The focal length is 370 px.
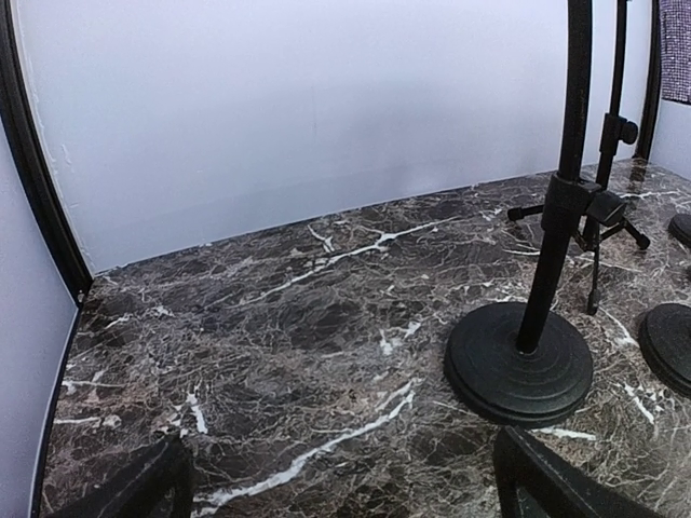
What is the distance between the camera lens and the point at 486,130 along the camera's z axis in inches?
20.71

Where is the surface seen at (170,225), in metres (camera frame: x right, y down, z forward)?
(-0.214, -0.046, 0.442)

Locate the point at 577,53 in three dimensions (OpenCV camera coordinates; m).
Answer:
(0.110, -0.095, 0.127)

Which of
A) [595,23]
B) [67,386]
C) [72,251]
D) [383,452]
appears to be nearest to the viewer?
[383,452]

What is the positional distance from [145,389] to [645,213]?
667mm

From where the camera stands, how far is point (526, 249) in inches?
14.63

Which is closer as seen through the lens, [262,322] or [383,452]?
[383,452]

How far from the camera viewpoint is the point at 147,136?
380 millimetres

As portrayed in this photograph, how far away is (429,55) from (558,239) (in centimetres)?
37.2

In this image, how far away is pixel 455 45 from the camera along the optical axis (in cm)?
44.2

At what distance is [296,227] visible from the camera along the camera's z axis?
452 mm

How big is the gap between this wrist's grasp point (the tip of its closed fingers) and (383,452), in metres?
0.13

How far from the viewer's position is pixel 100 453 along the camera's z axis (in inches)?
7.81

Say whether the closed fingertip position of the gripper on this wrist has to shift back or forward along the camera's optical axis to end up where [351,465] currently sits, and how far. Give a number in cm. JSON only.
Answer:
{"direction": "forward", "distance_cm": 10.4}

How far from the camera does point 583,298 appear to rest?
295 mm

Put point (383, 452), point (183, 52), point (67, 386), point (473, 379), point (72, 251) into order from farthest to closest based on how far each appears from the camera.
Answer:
point (72, 251) → point (183, 52) → point (67, 386) → point (473, 379) → point (383, 452)

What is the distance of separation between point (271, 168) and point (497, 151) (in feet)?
1.20

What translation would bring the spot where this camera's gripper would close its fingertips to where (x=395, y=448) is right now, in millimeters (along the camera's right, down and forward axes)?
(33, 60, 111)

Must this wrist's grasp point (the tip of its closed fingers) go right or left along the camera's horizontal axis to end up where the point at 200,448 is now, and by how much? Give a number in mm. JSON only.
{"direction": "left", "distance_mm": 91}

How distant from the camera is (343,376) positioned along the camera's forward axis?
0.840ft

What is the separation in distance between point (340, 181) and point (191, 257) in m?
0.22

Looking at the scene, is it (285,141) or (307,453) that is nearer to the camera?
(307,453)

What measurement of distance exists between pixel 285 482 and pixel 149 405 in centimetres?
12.2

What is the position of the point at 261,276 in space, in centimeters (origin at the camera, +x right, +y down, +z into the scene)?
(-7.5, 1.6, 36.8)

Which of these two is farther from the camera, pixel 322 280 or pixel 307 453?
pixel 322 280

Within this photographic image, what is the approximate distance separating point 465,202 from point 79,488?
516 mm

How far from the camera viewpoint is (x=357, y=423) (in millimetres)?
221
